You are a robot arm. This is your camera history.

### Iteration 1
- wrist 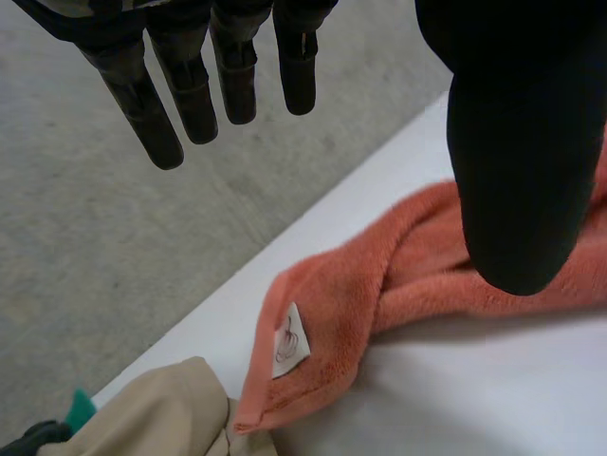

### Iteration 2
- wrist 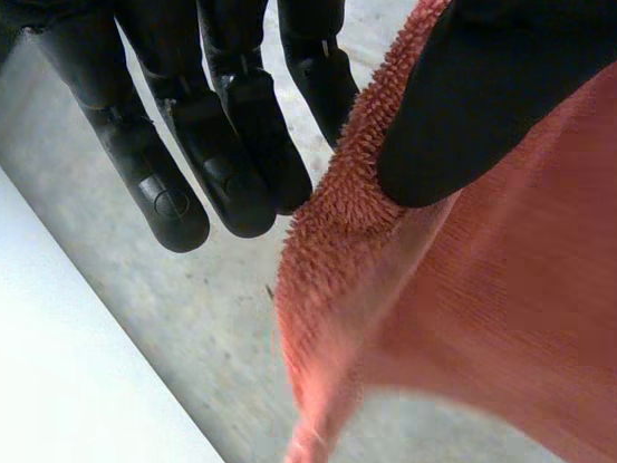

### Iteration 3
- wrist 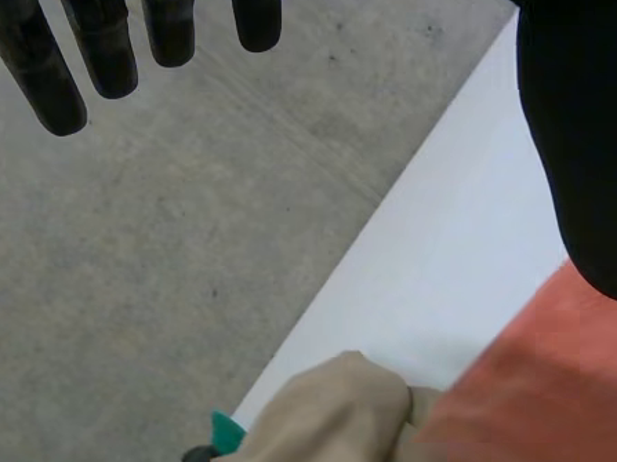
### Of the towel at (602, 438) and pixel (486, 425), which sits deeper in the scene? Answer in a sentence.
In this photo, of the towel at (602, 438) and pixel (486, 425), the more distant one is pixel (486, 425).

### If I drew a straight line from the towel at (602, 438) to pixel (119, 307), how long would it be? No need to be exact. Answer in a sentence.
The vector from the towel at (602, 438) to pixel (119, 307) has a length of 49 centimetres.

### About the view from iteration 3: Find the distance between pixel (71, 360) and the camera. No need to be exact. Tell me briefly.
The range from the camera to pixel (71, 360) is 57 centimetres.

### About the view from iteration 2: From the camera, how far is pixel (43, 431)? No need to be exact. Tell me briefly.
Measured from the camera, pixel (43, 431) is 46 centimetres away.

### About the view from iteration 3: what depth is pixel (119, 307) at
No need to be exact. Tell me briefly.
Measured from the camera, pixel (119, 307) is 59 centimetres away.

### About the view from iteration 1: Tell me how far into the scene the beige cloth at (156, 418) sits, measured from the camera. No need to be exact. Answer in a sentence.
Measured from the camera, the beige cloth at (156, 418) is 22 centimetres away.

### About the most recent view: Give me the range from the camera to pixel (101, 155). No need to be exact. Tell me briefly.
Measured from the camera, pixel (101, 155) is 58 centimetres away.

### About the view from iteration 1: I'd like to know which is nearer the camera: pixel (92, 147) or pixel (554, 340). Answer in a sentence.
In the comparison between pixel (92, 147) and pixel (554, 340), the closer to the camera is pixel (554, 340).

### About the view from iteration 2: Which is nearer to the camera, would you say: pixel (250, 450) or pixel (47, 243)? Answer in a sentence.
Comparing pixel (250, 450) with pixel (47, 243), the nearer to the camera is pixel (250, 450).

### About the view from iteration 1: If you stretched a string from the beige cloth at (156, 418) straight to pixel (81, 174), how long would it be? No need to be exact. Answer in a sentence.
The vector from the beige cloth at (156, 418) to pixel (81, 174) has a length of 40 centimetres.

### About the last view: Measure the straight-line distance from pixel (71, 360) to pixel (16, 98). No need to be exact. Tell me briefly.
Straight-line distance, pixel (71, 360) to pixel (16, 98): 29 centimetres.

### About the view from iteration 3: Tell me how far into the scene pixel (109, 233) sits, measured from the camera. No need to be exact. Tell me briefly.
The z-distance from the camera to pixel (109, 233) is 58 centimetres.

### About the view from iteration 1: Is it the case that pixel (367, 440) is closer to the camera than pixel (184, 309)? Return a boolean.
True

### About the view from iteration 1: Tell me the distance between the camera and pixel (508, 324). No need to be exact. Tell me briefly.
The z-distance from the camera to pixel (508, 324) is 21 centimetres.

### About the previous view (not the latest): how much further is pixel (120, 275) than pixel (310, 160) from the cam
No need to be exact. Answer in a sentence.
Pixel (120, 275) sits deeper in the scene than pixel (310, 160), by 10 centimetres.

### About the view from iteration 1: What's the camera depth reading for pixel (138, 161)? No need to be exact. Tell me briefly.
The camera depth at pixel (138, 161) is 53 centimetres.

